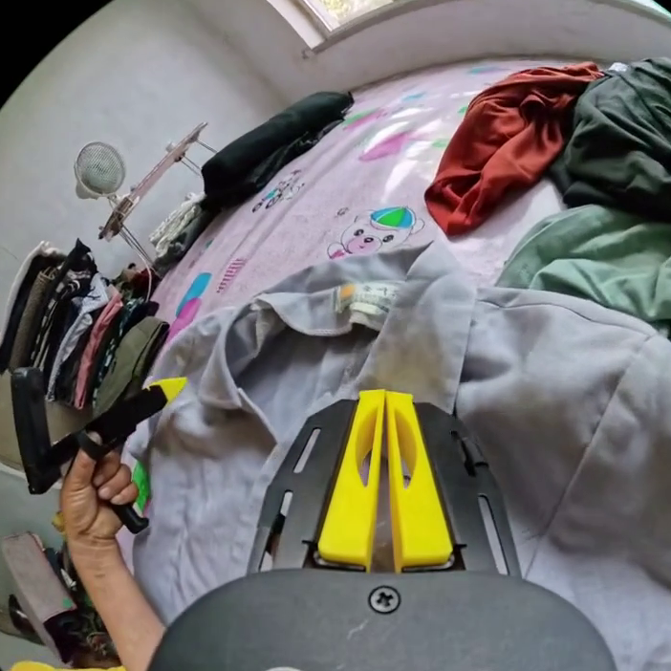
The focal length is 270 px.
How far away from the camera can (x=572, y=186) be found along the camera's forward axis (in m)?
0.156

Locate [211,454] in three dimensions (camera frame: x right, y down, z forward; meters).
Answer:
(-0.130, 0.113, 0.242)

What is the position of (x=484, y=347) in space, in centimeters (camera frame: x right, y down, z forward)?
(7.6, 0.4, 12.5)

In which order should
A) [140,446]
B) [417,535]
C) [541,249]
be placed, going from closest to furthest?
[417,535]
[541,249]
[140,446]

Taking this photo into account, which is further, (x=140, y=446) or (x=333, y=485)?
(x=140, y=446)

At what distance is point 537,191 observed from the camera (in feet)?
0.654

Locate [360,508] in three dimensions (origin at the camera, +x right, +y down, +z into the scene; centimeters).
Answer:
(0.6, 4.5, 6.0)

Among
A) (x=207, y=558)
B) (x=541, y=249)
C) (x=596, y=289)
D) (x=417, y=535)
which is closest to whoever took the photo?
(x=417, y=535)

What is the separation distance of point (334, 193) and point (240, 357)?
32.1cm

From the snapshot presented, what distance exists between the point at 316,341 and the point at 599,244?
234mm

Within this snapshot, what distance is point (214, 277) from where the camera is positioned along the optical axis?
1.735 feet

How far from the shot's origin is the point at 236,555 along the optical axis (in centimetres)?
17.7

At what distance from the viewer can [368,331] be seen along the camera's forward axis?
204mm

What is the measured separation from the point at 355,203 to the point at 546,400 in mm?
347

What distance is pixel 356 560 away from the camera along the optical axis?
4.7cm

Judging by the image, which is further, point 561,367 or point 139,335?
point 139,335

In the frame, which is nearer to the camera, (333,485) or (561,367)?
(333,485)

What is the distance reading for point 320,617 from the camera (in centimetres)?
3.1

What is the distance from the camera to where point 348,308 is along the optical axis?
0.206 metres

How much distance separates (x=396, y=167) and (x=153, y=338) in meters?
0.561

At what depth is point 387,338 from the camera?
0.161 meters

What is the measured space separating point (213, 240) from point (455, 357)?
2.612 ft

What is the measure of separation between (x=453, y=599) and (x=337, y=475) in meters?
0.047
